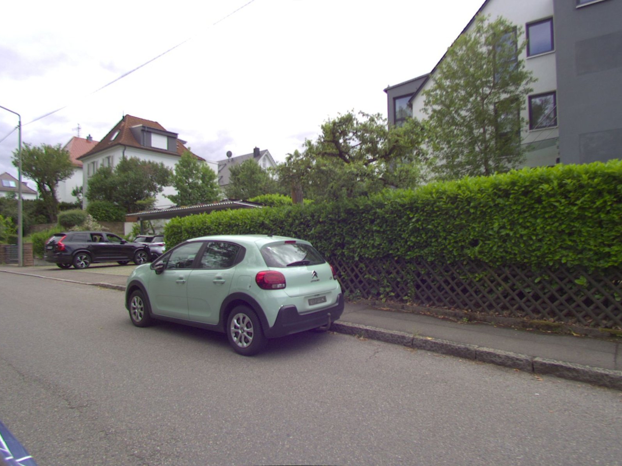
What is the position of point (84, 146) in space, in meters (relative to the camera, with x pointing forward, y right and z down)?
(47.51, -28.18, -10.43)

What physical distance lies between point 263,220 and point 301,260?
3.80 metres

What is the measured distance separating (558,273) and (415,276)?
7.44ft

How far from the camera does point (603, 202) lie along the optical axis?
529 cm

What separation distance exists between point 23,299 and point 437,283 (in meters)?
9.92

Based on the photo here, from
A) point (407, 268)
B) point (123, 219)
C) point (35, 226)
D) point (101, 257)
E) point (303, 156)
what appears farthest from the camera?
point (35, 226)

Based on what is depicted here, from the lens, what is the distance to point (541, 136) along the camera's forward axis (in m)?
15.5

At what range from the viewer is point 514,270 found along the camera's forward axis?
19.6ft

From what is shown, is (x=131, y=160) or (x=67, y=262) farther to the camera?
(x=131, y=160)

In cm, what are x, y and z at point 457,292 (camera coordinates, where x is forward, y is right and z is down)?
(674, 252, 99)

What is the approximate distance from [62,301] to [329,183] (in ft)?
23.0

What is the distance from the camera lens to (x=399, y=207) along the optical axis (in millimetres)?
7233

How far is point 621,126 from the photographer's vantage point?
1174 centimetres

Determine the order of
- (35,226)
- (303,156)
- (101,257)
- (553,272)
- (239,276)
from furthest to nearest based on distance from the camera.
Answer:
(35,226) → (101,257) → (303,156) → (553,272) → (239,276)

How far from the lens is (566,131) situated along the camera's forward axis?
40.9 ft

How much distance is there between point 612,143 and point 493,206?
28.3 ft

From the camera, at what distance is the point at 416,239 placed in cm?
693

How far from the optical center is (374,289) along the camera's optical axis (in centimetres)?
747

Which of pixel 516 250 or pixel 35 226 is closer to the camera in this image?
pixel 516 250

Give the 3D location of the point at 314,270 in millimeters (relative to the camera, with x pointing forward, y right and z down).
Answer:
(5088, 48, 473)

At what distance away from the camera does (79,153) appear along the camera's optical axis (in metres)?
45.9

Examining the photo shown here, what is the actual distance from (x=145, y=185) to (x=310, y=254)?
28.1 meters

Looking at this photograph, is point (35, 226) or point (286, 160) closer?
point (286, 160)
